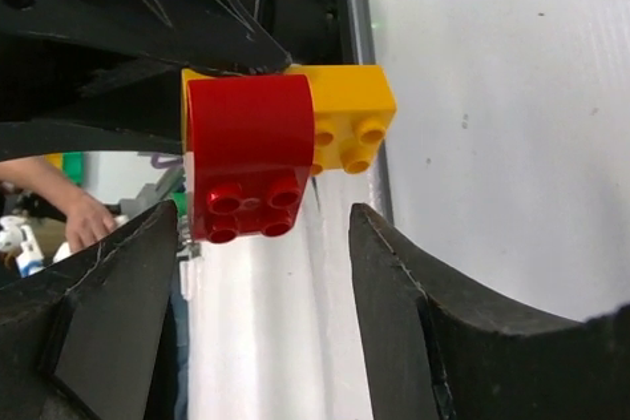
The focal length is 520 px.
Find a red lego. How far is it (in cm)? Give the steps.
Pixel: (250, 124)
Opposite edges: (186, 161), (312, 156)
Apparent span = sqrt((312 - 186)^2 + (161 - 156)^2) = 126 px
Physical span: about 3.3 cm
Distance from the camera = focal length * physical span / apparent span = 520 * 3.3 / 126 = 13.6 cm
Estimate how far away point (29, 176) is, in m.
0.98
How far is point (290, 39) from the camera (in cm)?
43.6
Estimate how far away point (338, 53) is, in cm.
44.9
